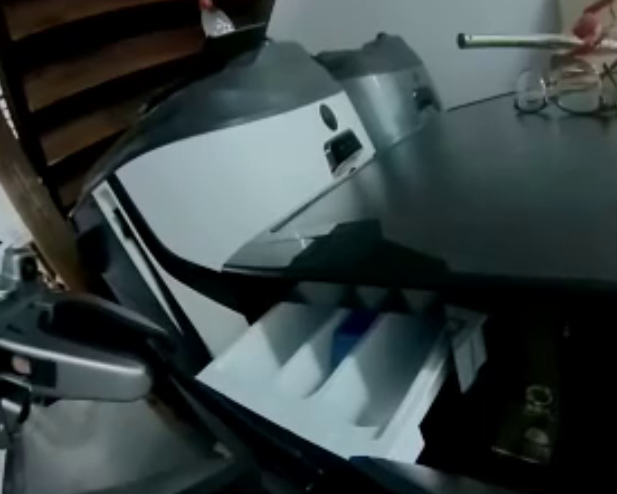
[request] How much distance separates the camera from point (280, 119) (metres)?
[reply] 0.527 metres.
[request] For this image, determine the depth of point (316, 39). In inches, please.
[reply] 61.6 inches.
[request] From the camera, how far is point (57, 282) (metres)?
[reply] 1.252 metres.
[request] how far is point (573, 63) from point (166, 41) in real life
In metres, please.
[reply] 1.471 metres.
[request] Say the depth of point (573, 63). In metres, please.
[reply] 0.566 metres.
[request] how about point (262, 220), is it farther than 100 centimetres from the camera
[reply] No.
